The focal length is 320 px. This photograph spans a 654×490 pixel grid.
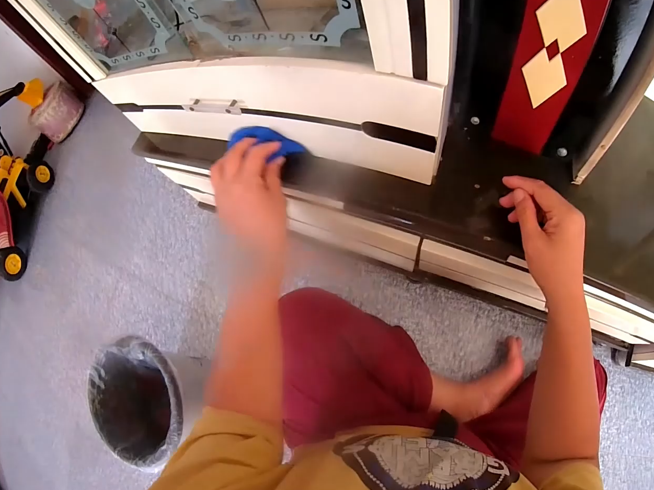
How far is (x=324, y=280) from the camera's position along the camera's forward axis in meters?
0.743

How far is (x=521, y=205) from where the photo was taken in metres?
0.291

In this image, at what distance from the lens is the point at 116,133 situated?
1.164 meters

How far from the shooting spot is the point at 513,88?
10.62 inches

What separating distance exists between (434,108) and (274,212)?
0.206 meters

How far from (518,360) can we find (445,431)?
0.854 ft

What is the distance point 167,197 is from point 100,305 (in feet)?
1.423

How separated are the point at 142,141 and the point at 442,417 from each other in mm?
751

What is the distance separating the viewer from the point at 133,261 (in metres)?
0.890

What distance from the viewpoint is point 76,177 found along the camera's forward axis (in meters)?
1.142

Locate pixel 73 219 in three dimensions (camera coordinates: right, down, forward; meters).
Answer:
(-1.070, -0.123, 1.049)

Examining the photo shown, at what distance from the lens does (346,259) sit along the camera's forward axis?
740 mm

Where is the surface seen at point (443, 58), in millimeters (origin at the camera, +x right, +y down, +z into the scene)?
(89, -141, 201)

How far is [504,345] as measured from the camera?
2.008 feet

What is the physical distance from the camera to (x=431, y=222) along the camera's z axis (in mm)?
404

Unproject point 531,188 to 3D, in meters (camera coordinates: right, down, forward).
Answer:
(0.214, -0.061, 0.283)

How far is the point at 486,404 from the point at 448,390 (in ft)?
0.287
